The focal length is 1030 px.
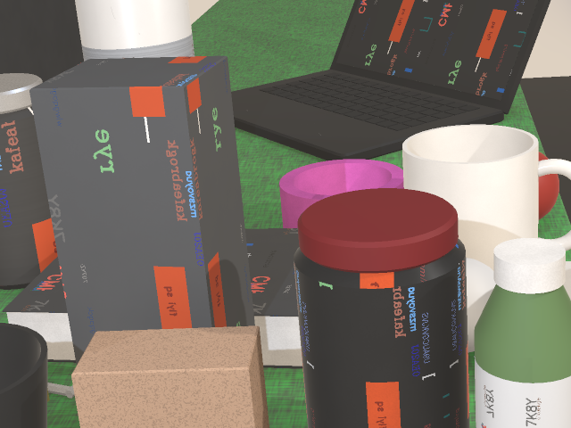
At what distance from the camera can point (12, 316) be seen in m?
0.646

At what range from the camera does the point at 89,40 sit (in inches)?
31.47

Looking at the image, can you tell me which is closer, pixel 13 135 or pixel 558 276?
pixel 558 276

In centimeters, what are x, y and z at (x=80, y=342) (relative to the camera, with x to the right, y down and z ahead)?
(-10.7, 6.8, 54.4)

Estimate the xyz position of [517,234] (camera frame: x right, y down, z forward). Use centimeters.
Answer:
(15.0, 1.4, 67.0)

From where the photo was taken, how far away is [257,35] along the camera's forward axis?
5.404 ft

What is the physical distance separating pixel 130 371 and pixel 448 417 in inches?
5.92

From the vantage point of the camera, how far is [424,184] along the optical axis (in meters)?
0.668

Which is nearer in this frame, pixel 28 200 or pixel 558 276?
pixel 558 276

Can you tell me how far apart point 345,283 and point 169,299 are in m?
0.107

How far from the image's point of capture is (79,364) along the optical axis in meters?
0.463

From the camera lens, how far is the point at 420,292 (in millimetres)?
456

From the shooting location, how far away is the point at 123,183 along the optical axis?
0.503 m

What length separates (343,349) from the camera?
1.537ft

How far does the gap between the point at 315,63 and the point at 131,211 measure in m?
0.935

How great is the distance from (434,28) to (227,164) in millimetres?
699

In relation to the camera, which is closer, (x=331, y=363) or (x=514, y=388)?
(x=514, y=388)
